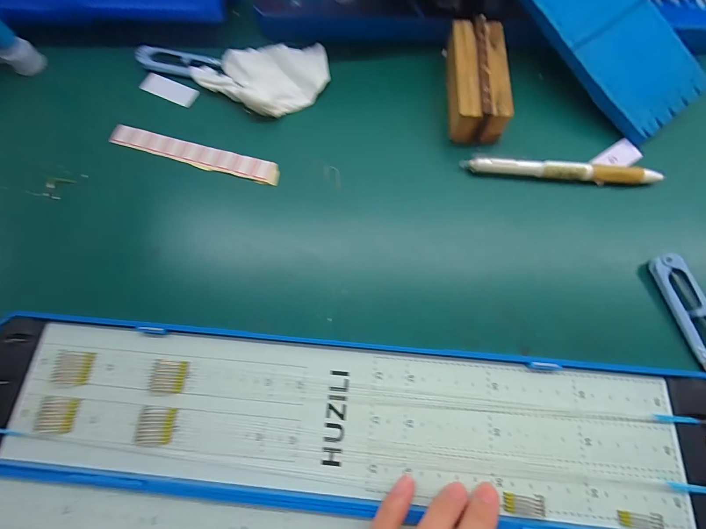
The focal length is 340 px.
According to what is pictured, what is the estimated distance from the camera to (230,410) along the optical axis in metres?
0.206

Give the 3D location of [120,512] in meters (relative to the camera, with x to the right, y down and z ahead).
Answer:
(-0.129, 0.138, 0.188)

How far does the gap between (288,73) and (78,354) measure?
253mm

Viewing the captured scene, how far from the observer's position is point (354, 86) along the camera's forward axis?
285 millimetres

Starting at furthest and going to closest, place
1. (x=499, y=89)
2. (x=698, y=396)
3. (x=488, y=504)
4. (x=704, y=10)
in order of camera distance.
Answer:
(x=704, y=10), (x=499, y=89), (x=698, y=396), (x=488, y=504)

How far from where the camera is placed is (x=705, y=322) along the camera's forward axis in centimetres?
22.0

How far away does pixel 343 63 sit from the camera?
0.284 metres

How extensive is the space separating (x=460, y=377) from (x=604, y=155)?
0.682ft

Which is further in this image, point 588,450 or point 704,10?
point 704,10

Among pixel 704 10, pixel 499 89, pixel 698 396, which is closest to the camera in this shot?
pixel 698 396

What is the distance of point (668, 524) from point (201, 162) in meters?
0.371

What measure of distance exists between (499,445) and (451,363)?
0.051 metres

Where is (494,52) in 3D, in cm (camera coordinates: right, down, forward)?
(10.8, -16.2, 25.9)

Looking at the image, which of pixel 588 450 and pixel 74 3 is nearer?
pixel 588 450

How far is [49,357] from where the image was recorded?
215 millimetres

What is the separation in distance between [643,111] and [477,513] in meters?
0.299

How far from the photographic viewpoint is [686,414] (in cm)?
19.8

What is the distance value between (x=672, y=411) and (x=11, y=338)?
409mm

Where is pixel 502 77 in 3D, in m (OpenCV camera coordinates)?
(0.112, -0.139, 0.252)

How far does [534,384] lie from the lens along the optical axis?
20.8 centimetres

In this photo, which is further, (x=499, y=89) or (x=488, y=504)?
(x=499, y=89)

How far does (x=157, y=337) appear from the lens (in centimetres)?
21.8

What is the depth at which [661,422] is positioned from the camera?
7.83 inches
